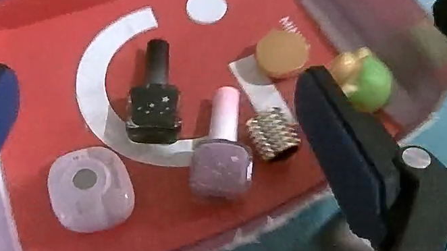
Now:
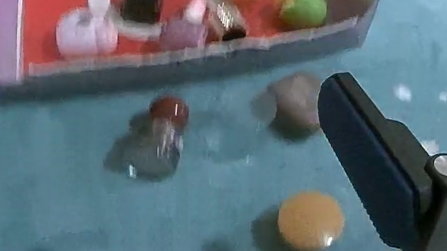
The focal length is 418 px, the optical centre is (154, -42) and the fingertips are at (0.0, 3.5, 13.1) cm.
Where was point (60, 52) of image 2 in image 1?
[62, 227]
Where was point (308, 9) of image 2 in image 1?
[374, 89]
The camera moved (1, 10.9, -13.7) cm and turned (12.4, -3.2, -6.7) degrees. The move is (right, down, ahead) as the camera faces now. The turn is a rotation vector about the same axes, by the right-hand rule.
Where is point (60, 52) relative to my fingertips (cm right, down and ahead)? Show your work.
In image 1: (62, 227)
Lens distortion: too large to triangulate
Depth by eye ~ 29.6 cm
Right of the camera ~ -6.9 cm
Down from the camera ~ 6.9 cm
From the fingertips = (right, down, depth) - fingertips = (-6.9, 6.9, 29.6) - (0.0, 3.5, 13.1) = (-6.9, 3.4, 16.5) cm
Between the fingers? no
